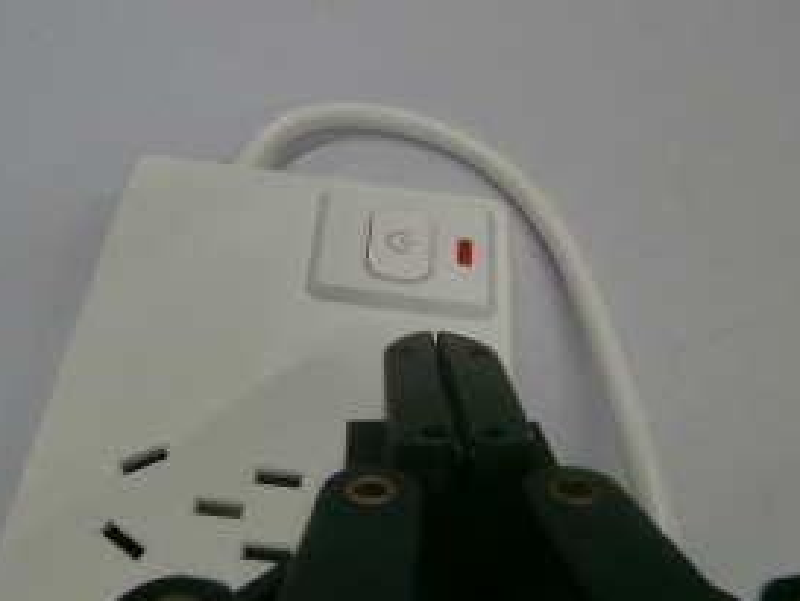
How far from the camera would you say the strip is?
121 millimeters
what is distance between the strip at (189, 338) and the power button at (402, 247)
47 millimeters
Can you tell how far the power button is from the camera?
133 millimeters
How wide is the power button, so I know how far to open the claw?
14 millimeters
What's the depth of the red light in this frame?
135 millimeters
